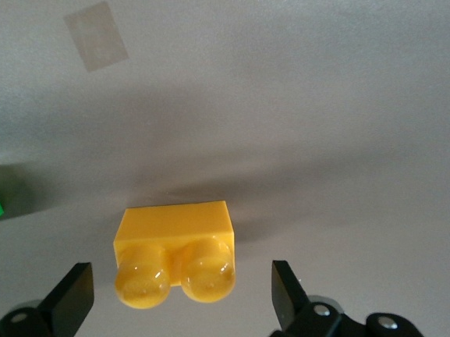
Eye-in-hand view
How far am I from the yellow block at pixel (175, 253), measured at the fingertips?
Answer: 0.013 metres
